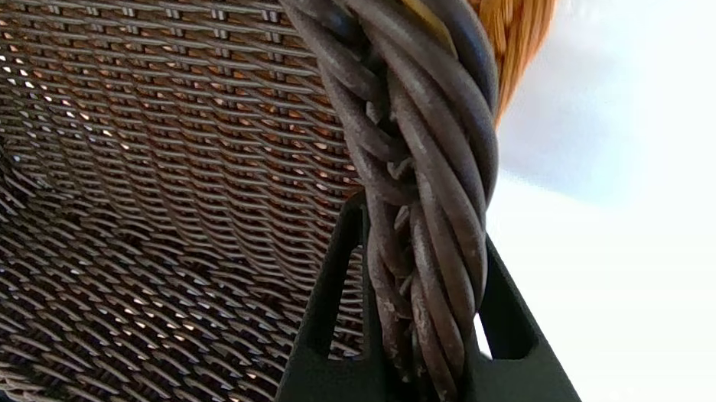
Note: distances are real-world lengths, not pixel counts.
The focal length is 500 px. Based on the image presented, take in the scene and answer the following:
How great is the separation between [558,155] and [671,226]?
7.8cm

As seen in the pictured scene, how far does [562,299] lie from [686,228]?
0.304 feet

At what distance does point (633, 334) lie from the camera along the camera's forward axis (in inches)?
13.19

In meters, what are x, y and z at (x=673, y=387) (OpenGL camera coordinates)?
(0.220, -0.130, -0.337)

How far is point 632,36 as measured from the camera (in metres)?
0.267

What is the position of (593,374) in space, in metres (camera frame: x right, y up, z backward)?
(0.176, -0.130, -0.362)

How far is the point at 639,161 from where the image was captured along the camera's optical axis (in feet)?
0.953

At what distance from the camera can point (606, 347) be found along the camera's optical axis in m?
0.347

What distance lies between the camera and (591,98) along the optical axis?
0.289 meters

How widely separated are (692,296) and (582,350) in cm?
8.5

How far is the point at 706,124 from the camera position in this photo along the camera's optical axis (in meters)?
0.267

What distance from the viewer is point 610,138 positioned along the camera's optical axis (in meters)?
0.293

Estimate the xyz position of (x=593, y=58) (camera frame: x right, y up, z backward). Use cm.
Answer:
(13.1, 7.9, -28.0)

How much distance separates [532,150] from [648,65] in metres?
0.078

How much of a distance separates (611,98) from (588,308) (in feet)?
0.481

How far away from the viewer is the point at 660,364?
334mm

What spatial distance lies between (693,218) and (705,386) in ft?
0.414

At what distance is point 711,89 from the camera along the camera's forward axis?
0.850ft
